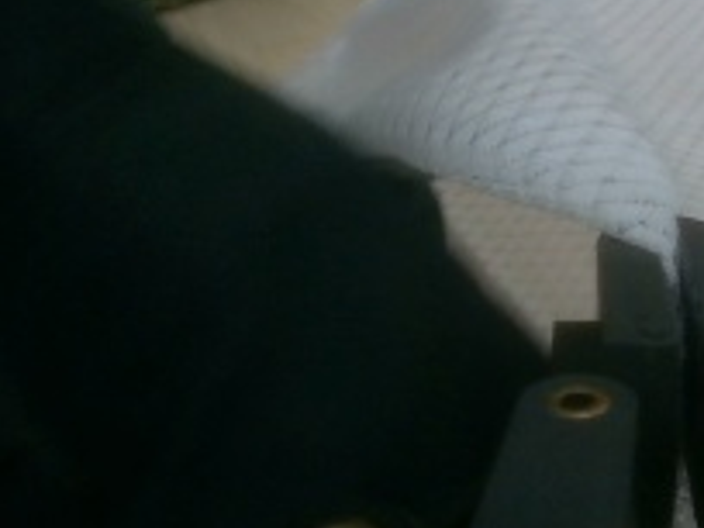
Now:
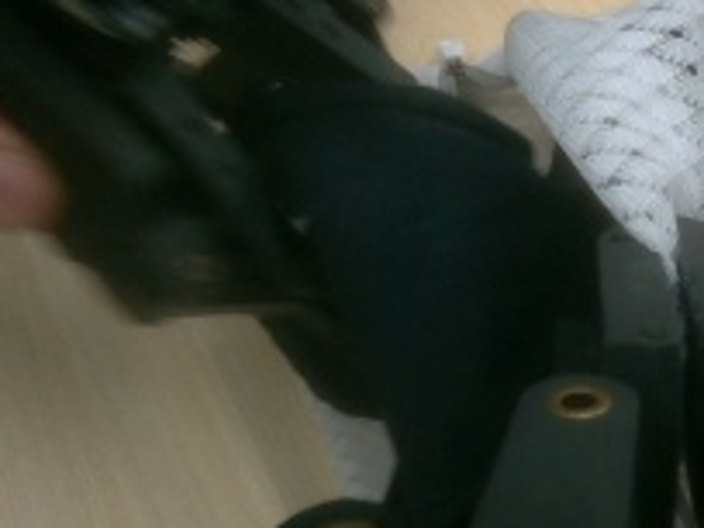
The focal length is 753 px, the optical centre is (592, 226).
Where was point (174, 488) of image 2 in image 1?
out of view
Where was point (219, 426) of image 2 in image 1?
hidden
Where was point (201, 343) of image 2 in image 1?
hidden
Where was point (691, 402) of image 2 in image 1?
on the gripper
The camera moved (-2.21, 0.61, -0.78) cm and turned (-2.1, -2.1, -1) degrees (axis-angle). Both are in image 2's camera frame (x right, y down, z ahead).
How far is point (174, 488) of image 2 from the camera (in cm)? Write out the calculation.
In image 1: out of view, so can't triangulate
Depth ~ 19.5 cm
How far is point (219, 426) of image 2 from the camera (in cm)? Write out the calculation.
In image 1: hidden, so can't triangulate
Depth ~ 20.5 cm
